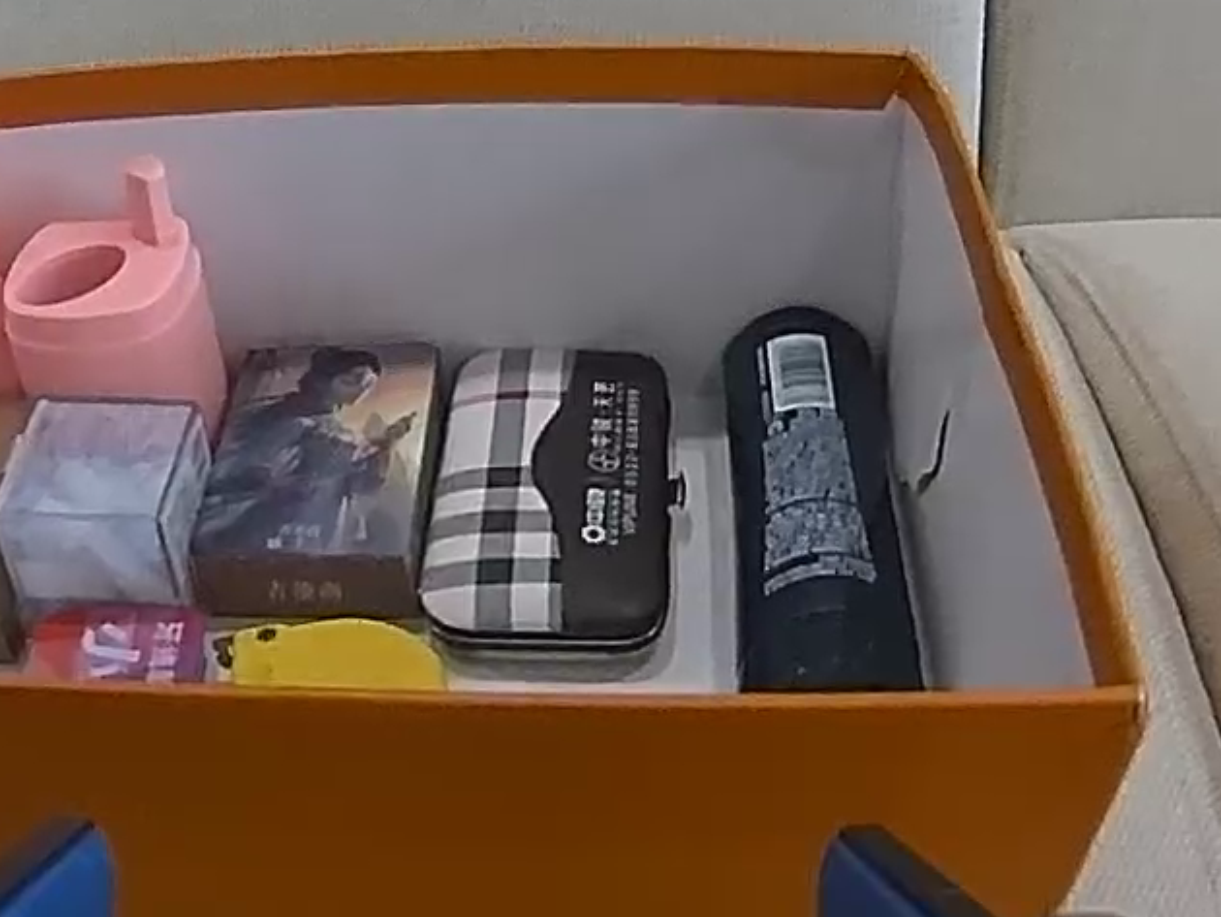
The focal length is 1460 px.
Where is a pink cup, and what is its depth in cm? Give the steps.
Location: (109, 318)
Edge pixels: (5, 326), (208, 282)
Apparent size = sqrt((208 - 5)^2 + (326 - 282)^2) = 208 px
Actual size ≈ 5.6 cm
Depth = focal length * actual size / apparent size = 1460 * 5.6 / 208 = 39.3 cm
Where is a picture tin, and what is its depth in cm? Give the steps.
Location: (322, 474)
Edge pixels: (207, 473), (424, 491)
Apparent size = sqrt((424 - 207)^2 + (491 - 473)^2) = 218 px
Actual size ≈ 5.8 cm
Depth = focal length * actual size / apparent size = 1460 * 5.8 / 218 = 38.8 cm
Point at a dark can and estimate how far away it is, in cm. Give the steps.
Location: (820, 493)
Edge pixels: (734, 505), (895, 497)
Apparent size = sqrt((895 - 734)^2 + (505 - 497)^2) = 161 px
Actual size ≈ 4.0 cm
Depth = focal length * actual size / apparent size = 1460 * 4.0 / 161 = 36.3 cm
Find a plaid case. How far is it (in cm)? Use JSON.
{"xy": [555, 493], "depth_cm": 37.2}
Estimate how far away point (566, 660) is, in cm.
35.1
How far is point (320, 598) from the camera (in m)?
0.36
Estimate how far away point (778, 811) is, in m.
0.21
